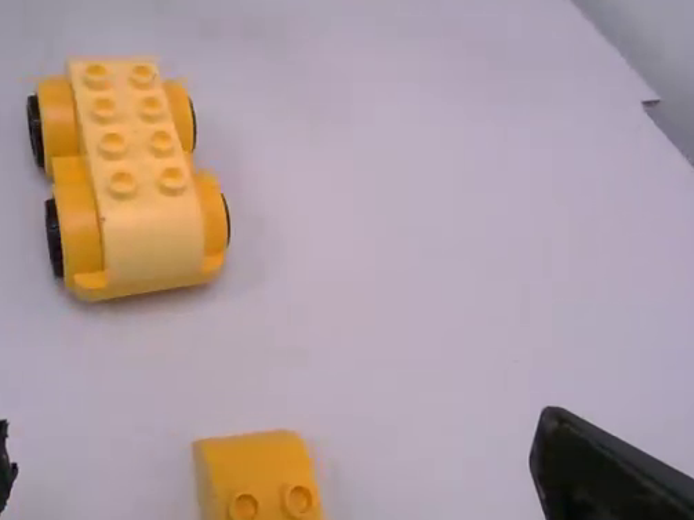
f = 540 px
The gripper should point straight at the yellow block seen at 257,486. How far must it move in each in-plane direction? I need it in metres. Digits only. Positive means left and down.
[0.00, 0.06]
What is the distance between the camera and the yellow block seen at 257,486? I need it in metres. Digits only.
0.15
